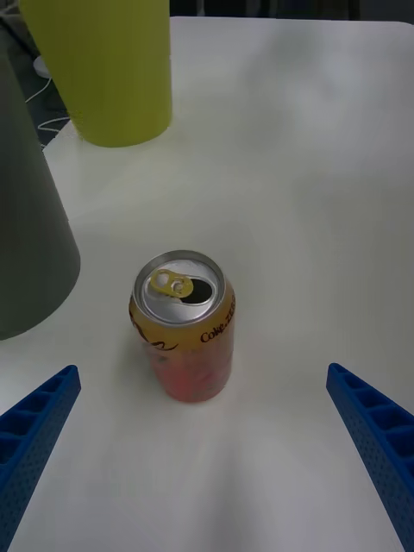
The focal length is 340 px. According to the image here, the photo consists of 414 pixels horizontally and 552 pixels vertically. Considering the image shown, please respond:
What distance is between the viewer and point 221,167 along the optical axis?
0.47 meters

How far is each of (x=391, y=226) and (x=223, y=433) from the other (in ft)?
0.98

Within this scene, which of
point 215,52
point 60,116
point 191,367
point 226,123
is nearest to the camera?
point 191,367

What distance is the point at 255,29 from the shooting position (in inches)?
31.13

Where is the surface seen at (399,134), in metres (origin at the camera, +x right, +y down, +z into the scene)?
(0.292, -0.217, 0.506)

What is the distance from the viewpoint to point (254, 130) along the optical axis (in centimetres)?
52.3

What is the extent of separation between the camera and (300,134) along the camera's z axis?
51.2cm

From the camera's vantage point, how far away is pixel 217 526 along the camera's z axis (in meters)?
0.23

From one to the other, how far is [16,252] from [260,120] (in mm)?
429

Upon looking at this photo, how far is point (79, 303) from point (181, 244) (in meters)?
0.13

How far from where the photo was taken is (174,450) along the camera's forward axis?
25.5cm

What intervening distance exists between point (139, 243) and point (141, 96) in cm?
22.5

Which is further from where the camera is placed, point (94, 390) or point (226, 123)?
point (226, 123)

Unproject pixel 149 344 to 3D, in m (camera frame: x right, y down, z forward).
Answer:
(-0.033, 0.039, 0.198)

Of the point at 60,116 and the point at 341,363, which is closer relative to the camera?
the point at 341,363

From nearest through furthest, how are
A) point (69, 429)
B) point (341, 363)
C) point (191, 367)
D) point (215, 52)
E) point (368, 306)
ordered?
point (191, 367)
point (69, 429)
point (341, 363)
point (368, 306)
point (215, 52)

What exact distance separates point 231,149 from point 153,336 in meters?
0.38

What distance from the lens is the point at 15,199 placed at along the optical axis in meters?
0.26

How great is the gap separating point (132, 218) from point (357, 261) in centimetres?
26.3

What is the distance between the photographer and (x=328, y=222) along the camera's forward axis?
397 millimetres

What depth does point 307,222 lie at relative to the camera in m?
0.40

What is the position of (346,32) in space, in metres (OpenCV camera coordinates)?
(0.317, -0.554, 0.757)

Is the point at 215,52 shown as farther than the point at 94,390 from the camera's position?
Yes
